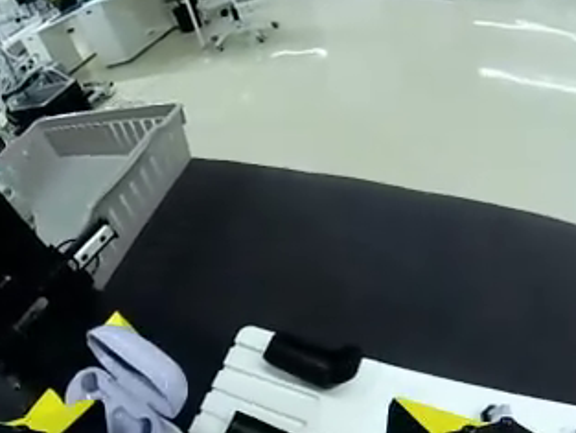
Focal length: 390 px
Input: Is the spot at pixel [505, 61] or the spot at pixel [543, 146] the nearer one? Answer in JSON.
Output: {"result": "spot at pixel [543, 146]"}
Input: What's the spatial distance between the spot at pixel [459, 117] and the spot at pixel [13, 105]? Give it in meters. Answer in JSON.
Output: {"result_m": 2.63}
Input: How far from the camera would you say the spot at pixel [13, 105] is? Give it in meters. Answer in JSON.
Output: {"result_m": 2.02}
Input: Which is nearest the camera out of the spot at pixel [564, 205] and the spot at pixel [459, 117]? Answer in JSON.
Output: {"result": "spot at pixel [564, 205]"}
